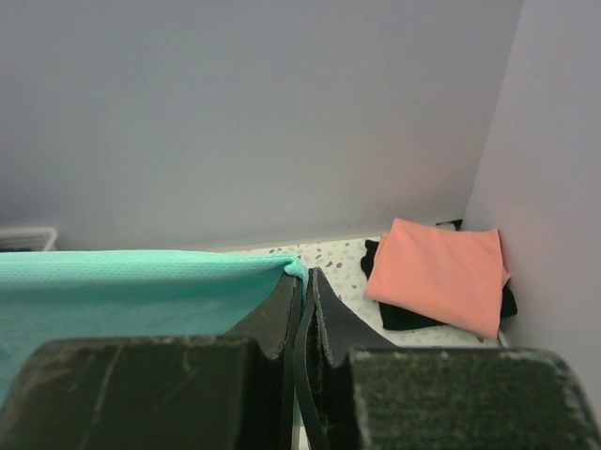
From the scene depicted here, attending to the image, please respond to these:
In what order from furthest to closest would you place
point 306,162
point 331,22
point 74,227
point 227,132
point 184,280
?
point 74,227 > point 306,162 > point 227,132 > point 331,22 > point 184,280

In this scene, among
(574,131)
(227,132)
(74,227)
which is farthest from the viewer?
(74,227)

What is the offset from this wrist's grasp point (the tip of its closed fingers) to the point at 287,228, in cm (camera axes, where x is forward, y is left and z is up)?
(73.6, 4.7, 2.4)

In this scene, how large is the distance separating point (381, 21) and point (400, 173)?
309 mm

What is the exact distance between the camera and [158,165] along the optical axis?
745 mm

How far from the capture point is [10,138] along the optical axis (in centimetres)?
68.6

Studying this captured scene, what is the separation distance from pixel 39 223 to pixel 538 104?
1026 mm

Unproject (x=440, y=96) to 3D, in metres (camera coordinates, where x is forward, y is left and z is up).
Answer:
(0.667, -0.241, 0.245)

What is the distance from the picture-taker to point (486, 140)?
28.96 inches

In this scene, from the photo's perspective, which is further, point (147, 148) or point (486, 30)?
point (147, 148)

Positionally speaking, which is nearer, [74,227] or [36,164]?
[36,164]

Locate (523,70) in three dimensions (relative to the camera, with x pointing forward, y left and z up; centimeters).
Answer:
(58.8, -34.7, 25.8)

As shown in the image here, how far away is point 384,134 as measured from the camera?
71.8 centimetres

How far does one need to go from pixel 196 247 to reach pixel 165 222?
0.334 ft

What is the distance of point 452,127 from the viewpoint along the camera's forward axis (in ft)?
2.344

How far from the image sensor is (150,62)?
601 millimetres

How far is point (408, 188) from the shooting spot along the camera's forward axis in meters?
0.818

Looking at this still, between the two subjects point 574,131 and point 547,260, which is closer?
point 574,131

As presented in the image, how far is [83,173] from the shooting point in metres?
0.750

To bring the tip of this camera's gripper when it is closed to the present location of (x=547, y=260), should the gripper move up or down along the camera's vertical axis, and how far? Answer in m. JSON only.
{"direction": "down", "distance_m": 0.028}

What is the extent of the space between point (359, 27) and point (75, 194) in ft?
2.176

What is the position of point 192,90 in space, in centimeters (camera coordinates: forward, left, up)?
(63.8, 20.2, 24.4)

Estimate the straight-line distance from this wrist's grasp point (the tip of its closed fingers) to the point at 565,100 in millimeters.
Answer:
533

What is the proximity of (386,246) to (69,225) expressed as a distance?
2.370 ft

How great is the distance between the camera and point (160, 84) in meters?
0.628

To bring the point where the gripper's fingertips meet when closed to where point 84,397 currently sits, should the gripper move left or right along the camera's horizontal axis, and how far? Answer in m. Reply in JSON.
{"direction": "left", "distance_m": 0.017}

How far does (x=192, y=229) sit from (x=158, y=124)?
0.274m
